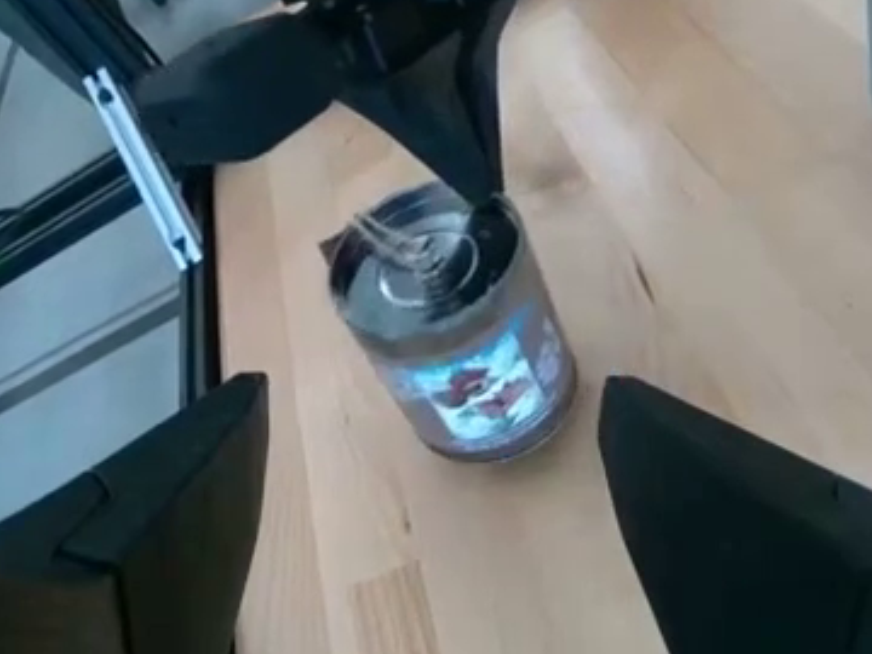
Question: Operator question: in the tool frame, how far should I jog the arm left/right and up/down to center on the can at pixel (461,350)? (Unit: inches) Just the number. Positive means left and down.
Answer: -0.8, 2.5

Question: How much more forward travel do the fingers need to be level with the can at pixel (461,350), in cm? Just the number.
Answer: 14.9

